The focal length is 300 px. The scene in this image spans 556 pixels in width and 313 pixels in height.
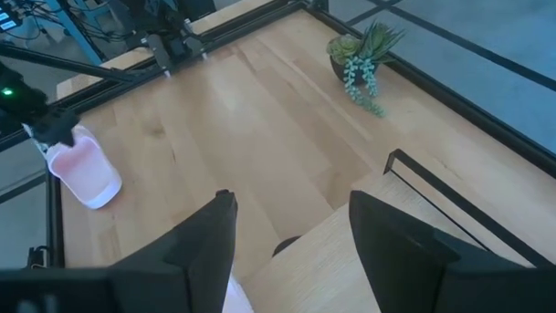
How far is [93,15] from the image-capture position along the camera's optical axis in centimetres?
198.9

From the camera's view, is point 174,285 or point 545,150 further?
point 545,150

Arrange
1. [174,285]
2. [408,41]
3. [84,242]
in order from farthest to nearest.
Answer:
[408,41] → [84,242] → [174,285]

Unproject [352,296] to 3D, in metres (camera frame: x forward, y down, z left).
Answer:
(0.253, 0.119, -0.064)

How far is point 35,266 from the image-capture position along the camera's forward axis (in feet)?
1.486

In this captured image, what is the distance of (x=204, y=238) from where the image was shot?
66 millimetres

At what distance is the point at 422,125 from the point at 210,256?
1.731 ft

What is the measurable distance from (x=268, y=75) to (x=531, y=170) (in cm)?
50.4

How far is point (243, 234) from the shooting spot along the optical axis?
461 millimetres

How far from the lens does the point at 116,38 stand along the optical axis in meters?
2.099

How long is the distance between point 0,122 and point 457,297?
562 mm

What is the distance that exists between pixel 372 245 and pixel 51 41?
2758mm

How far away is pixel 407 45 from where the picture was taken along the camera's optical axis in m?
1.870

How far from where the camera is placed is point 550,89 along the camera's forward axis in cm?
148.2

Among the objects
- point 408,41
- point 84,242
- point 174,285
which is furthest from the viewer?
point 408,41

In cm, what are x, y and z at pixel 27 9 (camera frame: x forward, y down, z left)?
(162.7, -83.8, 142.8)

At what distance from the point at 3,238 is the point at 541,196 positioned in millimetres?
2002

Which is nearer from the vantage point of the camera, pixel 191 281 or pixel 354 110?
pixel 191 281

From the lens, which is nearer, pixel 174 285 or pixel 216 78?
pixel 174 285

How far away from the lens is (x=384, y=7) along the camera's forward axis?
84.98 inches

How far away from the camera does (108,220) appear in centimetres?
53.1

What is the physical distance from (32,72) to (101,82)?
0.142 meters

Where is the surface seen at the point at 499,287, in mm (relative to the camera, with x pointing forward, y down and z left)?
(43, 19, -32)
